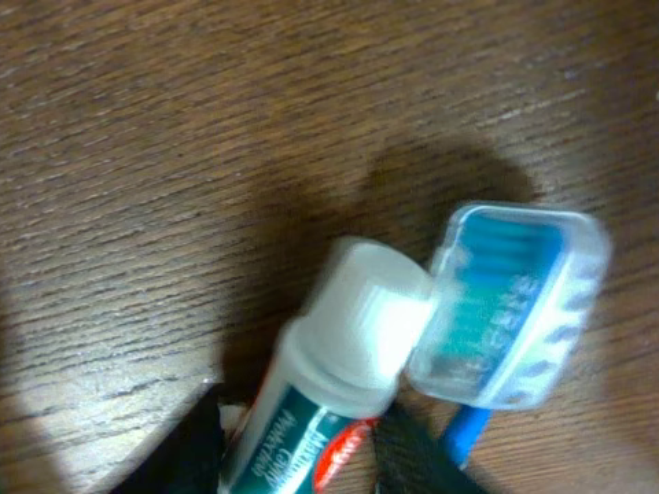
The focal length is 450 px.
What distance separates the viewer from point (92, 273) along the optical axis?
0.084m

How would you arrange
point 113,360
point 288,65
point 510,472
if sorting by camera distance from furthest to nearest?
point 510,472 → point 113,360 → point 288,65

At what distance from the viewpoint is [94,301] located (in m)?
0.086

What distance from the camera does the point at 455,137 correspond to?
0.077m

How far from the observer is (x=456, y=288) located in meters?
0.070

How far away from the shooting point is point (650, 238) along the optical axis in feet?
0.289

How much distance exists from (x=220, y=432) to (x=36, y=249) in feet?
0.167

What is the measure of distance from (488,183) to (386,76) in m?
0.026

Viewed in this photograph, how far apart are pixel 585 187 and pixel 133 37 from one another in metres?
0.081

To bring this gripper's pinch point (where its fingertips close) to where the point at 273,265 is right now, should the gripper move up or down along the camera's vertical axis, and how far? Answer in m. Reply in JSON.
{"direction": "up", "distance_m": 0.030}

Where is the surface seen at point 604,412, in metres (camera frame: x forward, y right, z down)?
(0.108, 0.065, 0.039)

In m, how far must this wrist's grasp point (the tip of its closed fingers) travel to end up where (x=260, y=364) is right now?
0.012

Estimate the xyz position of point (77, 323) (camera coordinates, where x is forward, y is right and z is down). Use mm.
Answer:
(88, -52, 16)

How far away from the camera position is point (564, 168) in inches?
3.18

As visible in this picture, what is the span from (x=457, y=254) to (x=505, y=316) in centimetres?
1.2

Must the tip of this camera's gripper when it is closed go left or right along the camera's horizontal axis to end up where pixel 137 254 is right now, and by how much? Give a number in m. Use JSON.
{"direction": "left", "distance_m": 0.029}

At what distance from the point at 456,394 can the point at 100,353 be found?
7.2 cm

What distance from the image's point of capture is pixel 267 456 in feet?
0.242

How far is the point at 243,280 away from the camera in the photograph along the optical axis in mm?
86

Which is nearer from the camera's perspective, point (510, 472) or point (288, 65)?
point (288, 65)

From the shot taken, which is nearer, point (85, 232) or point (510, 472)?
point (85, 232)

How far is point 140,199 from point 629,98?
85 mm

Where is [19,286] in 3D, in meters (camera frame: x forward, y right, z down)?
(0.084, -0.061, 0.008)

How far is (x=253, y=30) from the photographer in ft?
0.222

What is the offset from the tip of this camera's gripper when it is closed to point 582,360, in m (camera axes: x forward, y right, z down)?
(0.006, 0.062, -0.009)

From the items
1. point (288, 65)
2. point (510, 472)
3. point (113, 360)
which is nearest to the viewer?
point (288, 65)

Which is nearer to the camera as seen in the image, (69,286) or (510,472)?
(69,286)
